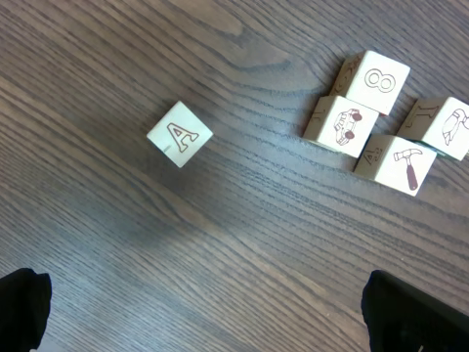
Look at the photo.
wrist camera vertical offset from the gripper's centerline to the lettered cube at (444, 123)
Report lengths in centimeters.
Up 1.7cm
Across and up/down, how far is the X-marked cube at (179, 135) from where the TCP is pointing, in centimeters?
Left 0.9cm, then up 1.0cm
Estimate how much forward motion is left before the fingertips draw level with the X-marked cube at (179, 135). Report lengths in centimeters.
11.4cm
how far ahead along the gripper direction is the lettered cube at (444, 123)
Report lengths in centimeters.
11.8cm
Tell me whether the lettered cube at (444, 123) is left or right of the end effector.
Right
